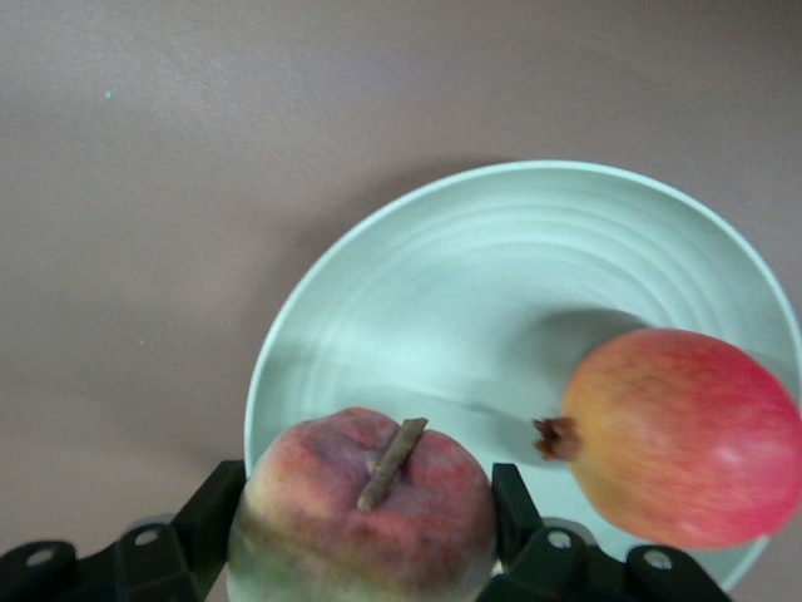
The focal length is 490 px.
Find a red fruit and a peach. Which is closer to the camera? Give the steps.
Red fruit: at (682, 432), depth ≈ 14.7 cm
Peach: at (364, 508), depth ≈ 12.4 cm
Comparison: 12.4 < 14.7
Answer: peach
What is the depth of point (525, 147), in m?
0.194
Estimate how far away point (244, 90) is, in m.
0.186
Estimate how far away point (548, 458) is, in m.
0.182
